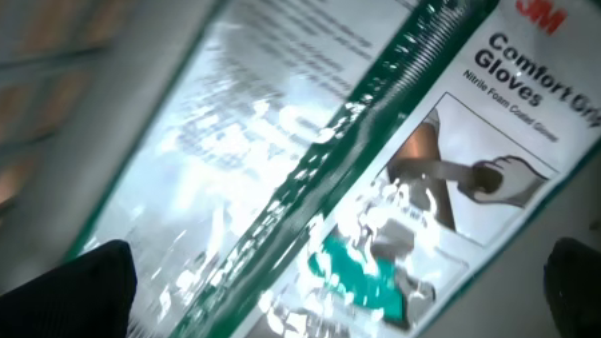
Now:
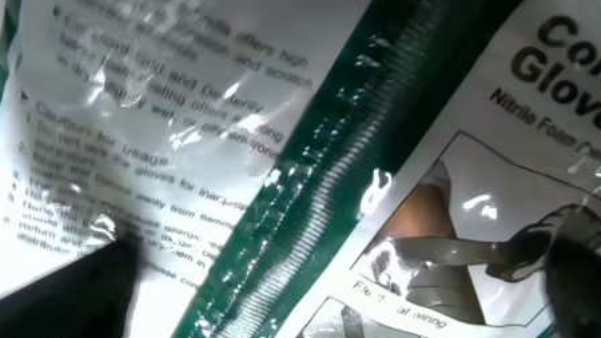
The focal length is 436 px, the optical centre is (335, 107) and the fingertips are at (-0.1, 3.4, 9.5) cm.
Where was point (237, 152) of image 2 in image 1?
[324, 94]
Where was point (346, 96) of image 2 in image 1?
[388, 66]
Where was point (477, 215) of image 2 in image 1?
[454, 146]
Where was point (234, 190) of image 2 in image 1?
[317, 117]
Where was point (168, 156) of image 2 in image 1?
[286, 92]
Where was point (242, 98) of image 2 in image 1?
[334, 61]
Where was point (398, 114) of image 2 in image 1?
[415, 79]
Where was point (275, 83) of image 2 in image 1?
[352, 54]
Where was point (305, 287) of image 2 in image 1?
[347, 187]
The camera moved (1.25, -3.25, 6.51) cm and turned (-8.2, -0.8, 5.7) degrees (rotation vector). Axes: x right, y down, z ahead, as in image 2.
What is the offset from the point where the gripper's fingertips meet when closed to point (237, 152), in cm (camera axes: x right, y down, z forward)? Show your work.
Match in image 1: (324, 94)
Lens distortion: small
Corrected for the turn = (324, 94) rotated by (8.2, 0.8, -5.7) degrees = (326, 32)
Disparity in y = 32 - 152 = -120 px
Pixels from centre = 32 - 107 = -75 px
Depth = (focal length * move down - pixels from centre * move ahead) / disparity = (436 * (-3.25) - (-75) * 6.51) / (-120) = (-1417 - (-488.25)) / (-120) = -928.75 / (-120) = 7.7 cm
Right of the camera = (x - centre x) * depth / focal length = (237 - 335) * 7.7 / 436 = -1.7 cm
Down from the camera = (y - centre y) * depth / focal length = (152 - 107) * 7.7 / 436 = 0.8 cm
Offset = (right, down, depth) - fingertips = (-1.7, 0.8, 7.7) - (-0.1, 3.4, 9.5) = (-1.6, -2.6, -1.8) cm
Is that point where the fingertips would close? no
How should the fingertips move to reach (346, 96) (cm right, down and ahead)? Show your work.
Match in image 1: (388, 66)
Lens distortion: small
Corrected for the turn = (388, 66) rotated by (8.2, 0.8, -5.7) degrees = (388, -4)
Disparity in y = -4 - 96 = -100 px
Pixels from centre = -4 - 107 = -111 px
Depth = (focal length * move down - pixels from centre * move ahead) / disparity = (436 * (-3.25) - (-111) * 6.51) / (-100) = (-1417 - (-722.61)) / (-100) = -694.39 / (-100) = 6.9 cm
Right of the camera = (x - centre x) * depth / focal length = (346 - 335) * 6.9 / 436 = 0.2 cm
Down from the camera = (y - centre y) * depth / focal length = (96 - 107) * 6.9 / 436 = -0.2 cm
Offset = (right, down, depth) - fingertips = (0.2, -0.2, 6.9) - (-0.1, 3.4, 9.5) = (0.3, -3.6, -2.6) cm
Is that point where the fingertips would close? no
